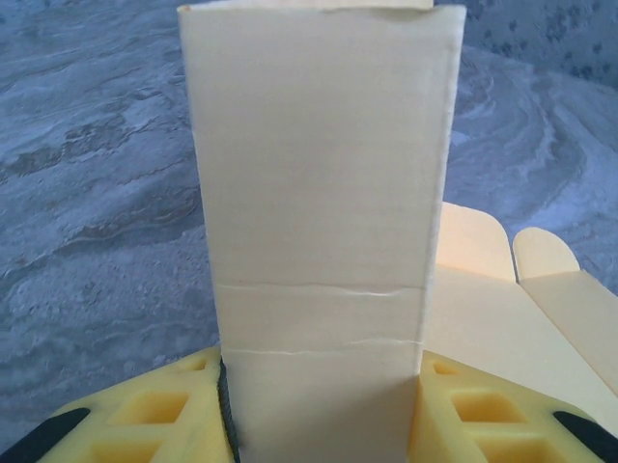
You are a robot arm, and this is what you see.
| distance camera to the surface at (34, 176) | 27.9 centimeters. |
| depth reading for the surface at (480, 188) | 32.3 centimeters. |
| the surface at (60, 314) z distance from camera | 21.3 centimeters. |
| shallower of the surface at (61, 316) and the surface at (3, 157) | The surface at (61, 316). |
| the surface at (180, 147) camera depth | 31.7 centimeters. |
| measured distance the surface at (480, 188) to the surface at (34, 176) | 35.4 centimeters. |
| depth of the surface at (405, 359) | 7.1 centimeters. |
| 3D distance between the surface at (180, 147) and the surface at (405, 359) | 29.3 centimeters. |
